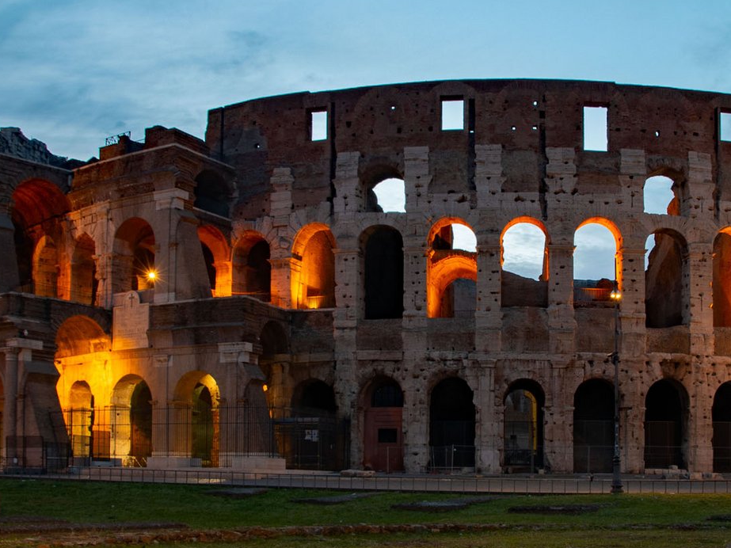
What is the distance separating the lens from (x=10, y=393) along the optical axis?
39.2 m

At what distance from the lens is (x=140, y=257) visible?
4986cm

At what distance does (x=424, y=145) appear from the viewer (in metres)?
41.3

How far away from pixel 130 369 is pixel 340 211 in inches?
366

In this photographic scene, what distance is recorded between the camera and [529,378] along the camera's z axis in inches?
1564

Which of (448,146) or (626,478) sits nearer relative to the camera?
(626,478)

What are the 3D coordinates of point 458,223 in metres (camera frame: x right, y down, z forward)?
(3.30, -1.79, 40.97)

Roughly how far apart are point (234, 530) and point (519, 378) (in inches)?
986

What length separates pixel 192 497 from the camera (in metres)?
25.2

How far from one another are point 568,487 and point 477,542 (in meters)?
15.0

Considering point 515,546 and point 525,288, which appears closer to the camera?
point 515,546

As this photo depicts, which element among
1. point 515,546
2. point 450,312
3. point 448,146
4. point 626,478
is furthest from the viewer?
point 450,312

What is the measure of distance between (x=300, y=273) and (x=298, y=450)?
22.6 ft

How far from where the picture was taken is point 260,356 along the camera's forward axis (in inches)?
1620

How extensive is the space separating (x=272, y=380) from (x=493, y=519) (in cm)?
2342

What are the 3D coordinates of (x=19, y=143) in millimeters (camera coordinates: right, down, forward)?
(-14895, -5652, 51871)

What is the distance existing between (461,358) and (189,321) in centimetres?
930

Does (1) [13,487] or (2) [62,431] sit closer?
(1) [13,487]

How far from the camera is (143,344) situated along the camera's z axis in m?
41.3

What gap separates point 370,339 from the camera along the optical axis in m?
40.8

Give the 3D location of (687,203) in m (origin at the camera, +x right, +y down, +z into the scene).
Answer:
(11.56, -2.52, 40.56)

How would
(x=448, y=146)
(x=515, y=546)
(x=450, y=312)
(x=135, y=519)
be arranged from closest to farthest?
(x=515, y=546) → (x=135, y=519) → (x=448, y=146) → (x=450, y=312)

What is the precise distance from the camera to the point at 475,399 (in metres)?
39.9
